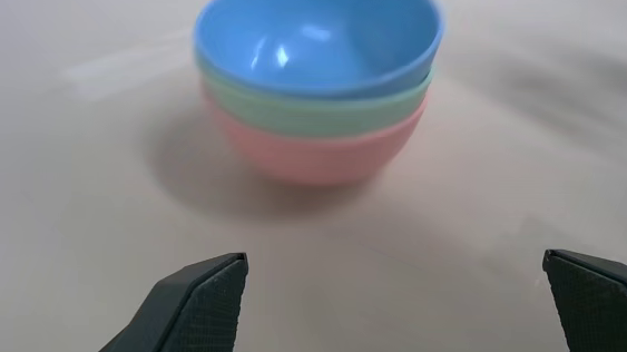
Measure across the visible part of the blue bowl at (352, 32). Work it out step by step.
True size ≈ 13.1 cm
Edges: (195, 32), (441, 32)
Size in the image = 441 - 195 = 246 px
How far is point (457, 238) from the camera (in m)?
0.242
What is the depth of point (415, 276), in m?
0.223
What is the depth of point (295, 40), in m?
0.291
